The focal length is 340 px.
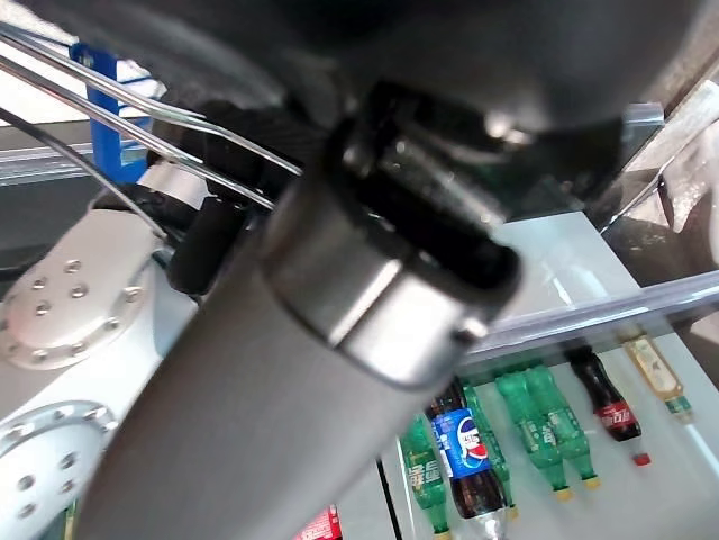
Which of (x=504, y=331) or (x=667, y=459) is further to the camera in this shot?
(x=667, y=459)

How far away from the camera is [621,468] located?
64.9 cm

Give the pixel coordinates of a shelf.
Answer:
(526,502)

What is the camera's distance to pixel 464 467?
0.420 m

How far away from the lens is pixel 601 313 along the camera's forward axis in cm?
49.5

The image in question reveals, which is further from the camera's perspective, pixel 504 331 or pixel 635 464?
pixel 635 464

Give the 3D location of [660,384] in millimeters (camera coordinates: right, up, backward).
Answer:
(639, -206, -714)

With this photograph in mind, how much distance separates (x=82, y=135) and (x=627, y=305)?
2.966ft

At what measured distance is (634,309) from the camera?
508mm

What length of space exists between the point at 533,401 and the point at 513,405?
3.7cm

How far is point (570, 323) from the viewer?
1.596ft

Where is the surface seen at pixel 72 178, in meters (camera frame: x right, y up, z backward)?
(-0.443, 0.168, -0.524)

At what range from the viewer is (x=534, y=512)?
0.597 m

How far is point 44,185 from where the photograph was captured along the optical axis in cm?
52.4

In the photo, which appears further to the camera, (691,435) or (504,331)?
(691,435)

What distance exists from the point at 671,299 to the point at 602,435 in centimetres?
32.0

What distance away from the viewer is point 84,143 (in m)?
0.557

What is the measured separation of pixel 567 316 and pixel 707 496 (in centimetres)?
54.8
